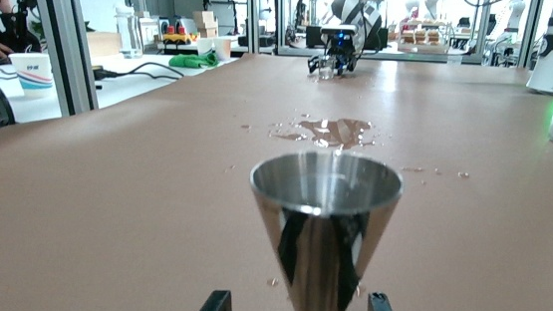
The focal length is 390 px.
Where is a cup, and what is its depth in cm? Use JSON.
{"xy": [32, 67], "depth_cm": 79.8}
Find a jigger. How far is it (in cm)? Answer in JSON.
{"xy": [329, 226], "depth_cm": 10.6}
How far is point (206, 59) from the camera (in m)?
1.402
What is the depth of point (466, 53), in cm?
223.7
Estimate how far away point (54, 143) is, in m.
0.501
